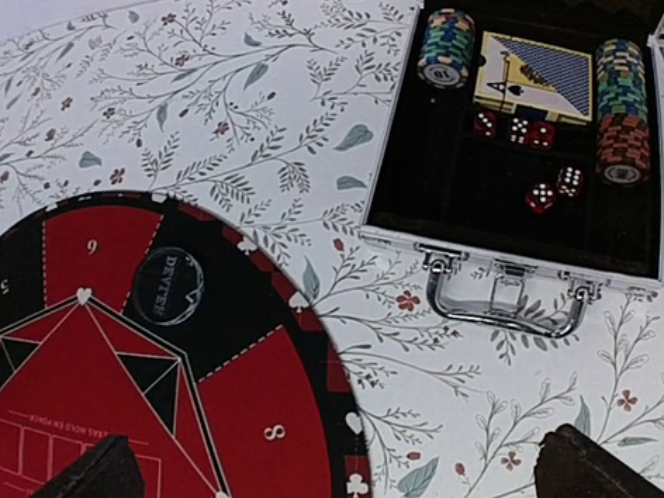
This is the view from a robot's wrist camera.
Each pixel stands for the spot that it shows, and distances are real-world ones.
| pixel (x=519, y=214)–pixel (x=199, y=497) distance | 11.7 inches |
| pixel (x=183, y=73) z-depth | 16.7 inches |
| pixel (x=356, y=20) to pixel (x=183, y=73) straight line | 6.8 inches |
